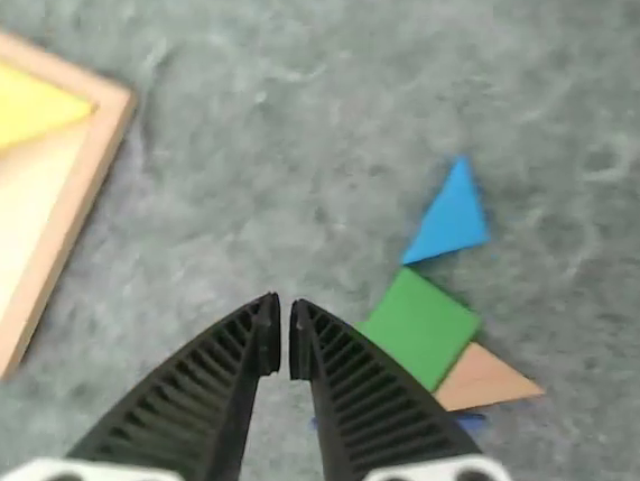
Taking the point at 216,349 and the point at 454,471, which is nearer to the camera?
the point at 454,471

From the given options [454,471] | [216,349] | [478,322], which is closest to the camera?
[454,471]

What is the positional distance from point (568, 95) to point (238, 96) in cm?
12.9

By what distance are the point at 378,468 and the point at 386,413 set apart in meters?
0.013

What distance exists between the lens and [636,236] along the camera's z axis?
0.197 m

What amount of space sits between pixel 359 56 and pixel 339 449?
15.6cm

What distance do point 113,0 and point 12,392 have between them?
0.164 metres

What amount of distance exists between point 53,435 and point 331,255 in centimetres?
13.6

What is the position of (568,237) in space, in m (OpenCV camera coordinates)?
(0.098, -0.001, 0.198)

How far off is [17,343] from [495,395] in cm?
18.8

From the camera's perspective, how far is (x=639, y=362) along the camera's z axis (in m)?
0.199

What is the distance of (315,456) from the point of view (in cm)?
20.6

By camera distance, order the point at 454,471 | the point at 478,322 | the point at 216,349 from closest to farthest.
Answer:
the point at 454,471 → the point at 216,349 → the point at 478,322

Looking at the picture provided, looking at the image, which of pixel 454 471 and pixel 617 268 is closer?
pixel 454 471

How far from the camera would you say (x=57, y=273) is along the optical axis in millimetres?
205

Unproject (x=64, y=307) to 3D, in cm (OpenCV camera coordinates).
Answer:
(-10.4, 2.7, 20.7)

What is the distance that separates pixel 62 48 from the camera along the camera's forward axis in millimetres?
202

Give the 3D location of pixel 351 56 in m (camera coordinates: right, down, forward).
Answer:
(0.012, -0.072, 0.198)

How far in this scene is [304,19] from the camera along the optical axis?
7.77 inches

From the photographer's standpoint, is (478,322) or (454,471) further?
(478,322)

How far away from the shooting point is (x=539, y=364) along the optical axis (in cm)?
20.1

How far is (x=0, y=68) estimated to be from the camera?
20.2 cm

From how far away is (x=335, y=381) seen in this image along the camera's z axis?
10.5cm
